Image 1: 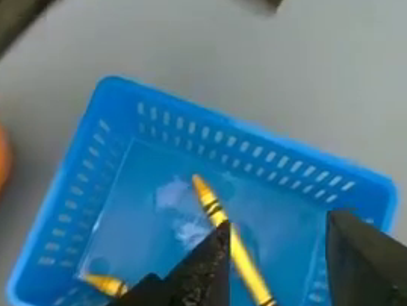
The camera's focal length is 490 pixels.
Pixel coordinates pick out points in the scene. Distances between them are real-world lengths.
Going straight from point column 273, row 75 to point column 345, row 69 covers 0.046 m.
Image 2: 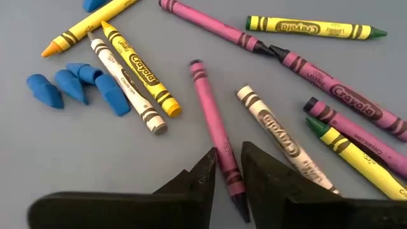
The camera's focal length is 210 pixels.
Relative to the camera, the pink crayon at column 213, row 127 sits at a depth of 0.110 m.
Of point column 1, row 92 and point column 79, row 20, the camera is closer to point column 1, row 92.
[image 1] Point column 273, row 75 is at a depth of 0.298 m.
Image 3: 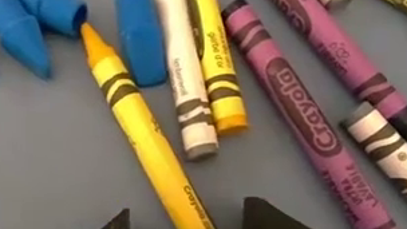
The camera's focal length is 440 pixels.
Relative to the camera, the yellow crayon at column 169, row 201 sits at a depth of 0.105 m.
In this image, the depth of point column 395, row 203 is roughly 0.118 m.
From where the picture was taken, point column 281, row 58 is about 0.118 m away.
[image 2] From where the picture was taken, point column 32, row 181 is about 0.107 m away.
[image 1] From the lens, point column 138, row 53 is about 0.296 m away.
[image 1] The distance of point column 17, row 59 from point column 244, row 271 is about 0.179 m.
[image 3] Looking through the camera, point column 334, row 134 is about 0.115 m away.
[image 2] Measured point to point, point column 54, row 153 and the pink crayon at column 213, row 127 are 0.089 m apart.
